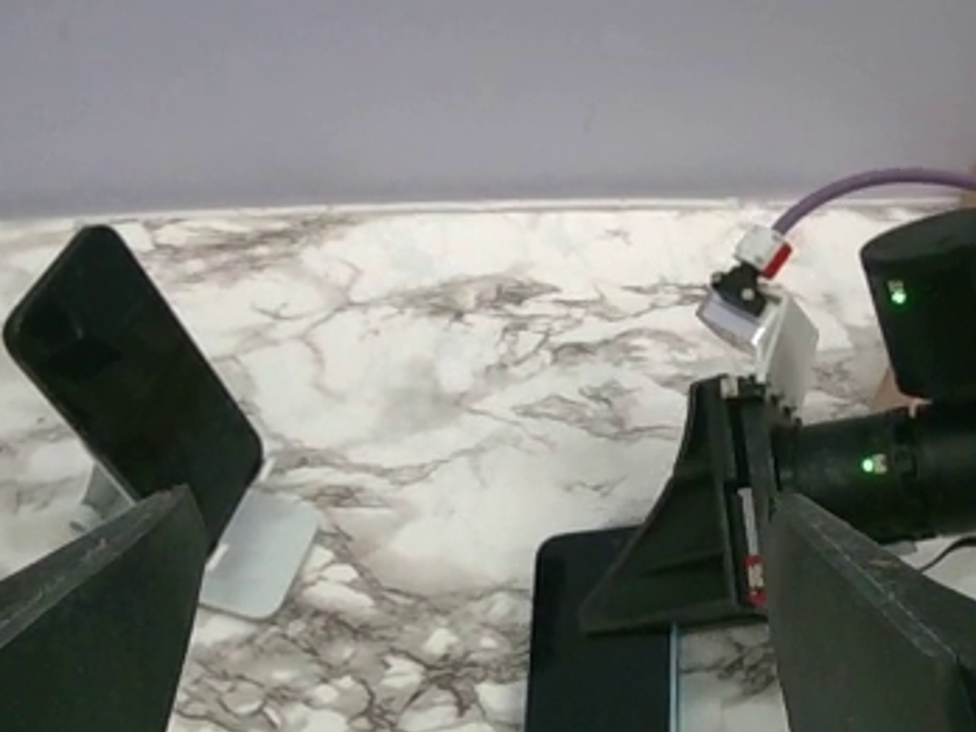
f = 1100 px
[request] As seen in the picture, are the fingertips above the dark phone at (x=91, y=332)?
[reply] No
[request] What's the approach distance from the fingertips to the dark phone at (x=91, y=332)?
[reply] 21.5 cm
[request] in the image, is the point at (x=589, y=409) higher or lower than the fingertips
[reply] Higher
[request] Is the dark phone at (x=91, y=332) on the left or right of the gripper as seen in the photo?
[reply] Left
